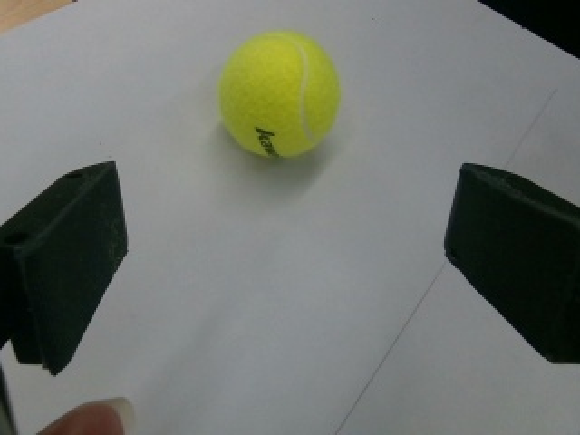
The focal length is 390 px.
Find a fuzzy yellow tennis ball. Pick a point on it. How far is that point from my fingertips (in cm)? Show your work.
Where the fingertips would meet: pixel (278, 200), depth ≈ 10.8 cm
Fuzzy yellow tennis ball: pixel (278, 86), depth ≈ 18.6 cm
Ahead = object depth - fingertip depth = 18.6 - 10.8 = 7.8 cm
Right of the fingertips ≈ 0.3 cm
Down from the fingertips ≈ -5.8 cm
Distance = √(ahead² + right² + down²) = √(7.8² + 0.3² + (-5.8)²) = 9.7 cm
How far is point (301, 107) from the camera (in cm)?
19.1
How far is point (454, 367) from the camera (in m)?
0.193
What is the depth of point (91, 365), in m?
0.167
